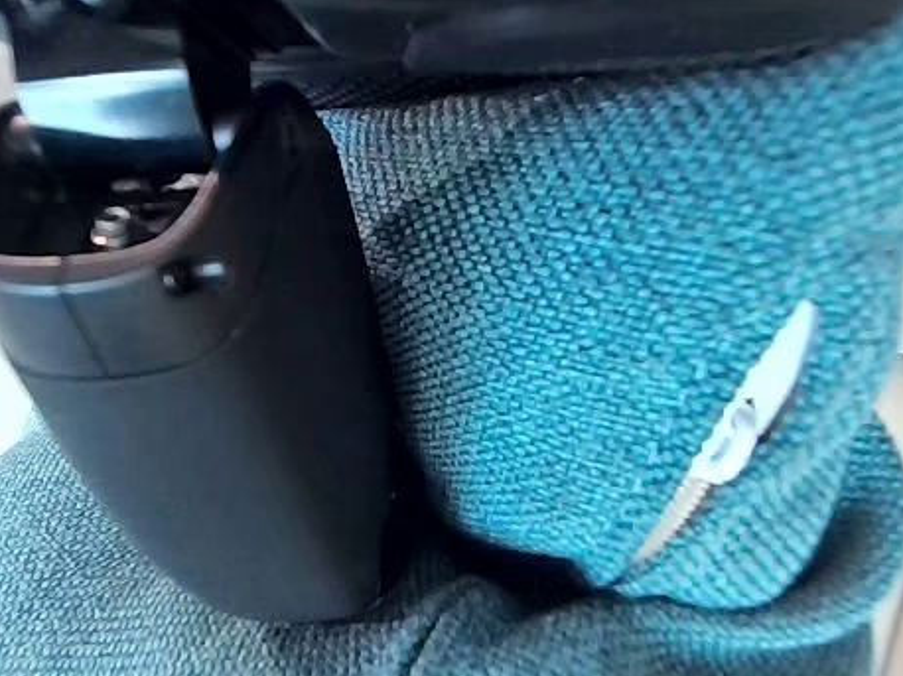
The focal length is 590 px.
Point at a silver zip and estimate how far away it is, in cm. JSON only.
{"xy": [730, 448], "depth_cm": 6.1}
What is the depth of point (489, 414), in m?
0.07
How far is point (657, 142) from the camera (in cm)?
6.0
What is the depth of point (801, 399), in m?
0.06
